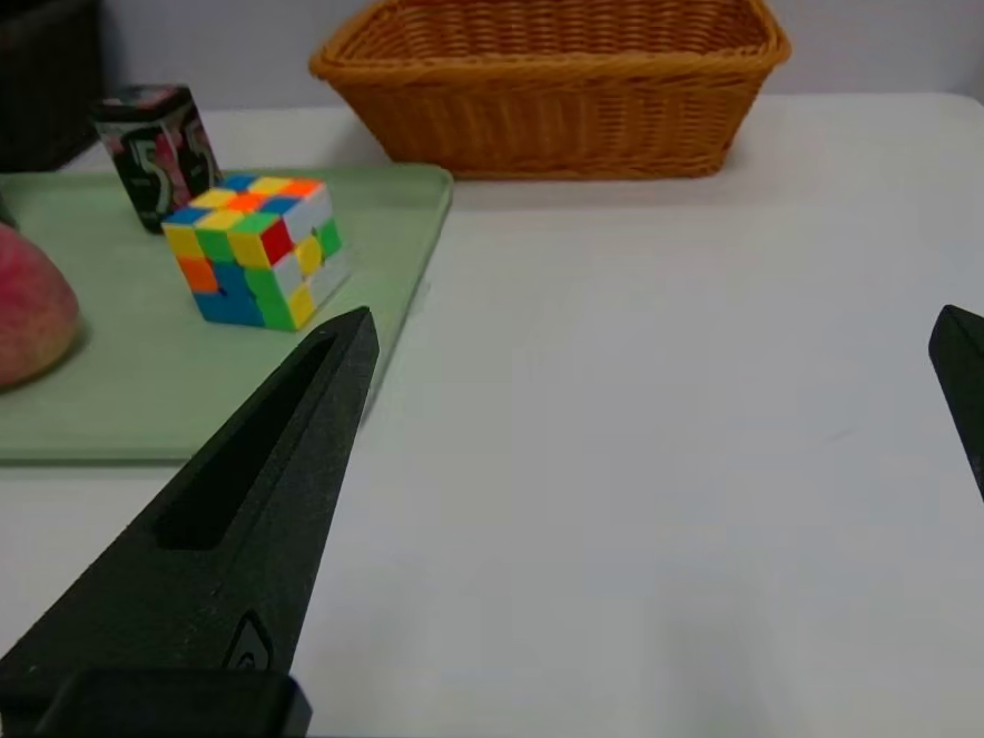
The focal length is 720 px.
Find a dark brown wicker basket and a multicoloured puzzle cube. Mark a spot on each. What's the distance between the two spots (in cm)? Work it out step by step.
Dark brown wicker basket: at (11, 29), depth ≈ 47.0 cm
Multicoloured puzzle cube: at (254, 235), depth ≈ 32.0 cm
Offset in the image plane ≈ 28.1 cm
Depth offset = 47.0 - 32.0 = 15.0 cm
Straight-line distance = √(offset in the image plane² + depth offset²) = √(28.1² + 15.0²) = 31.9 cm
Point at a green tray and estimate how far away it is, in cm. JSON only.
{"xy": [135, 402], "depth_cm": 31.2}
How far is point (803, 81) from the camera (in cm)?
60.0
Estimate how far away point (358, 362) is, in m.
0.11
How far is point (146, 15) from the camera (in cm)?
58.3
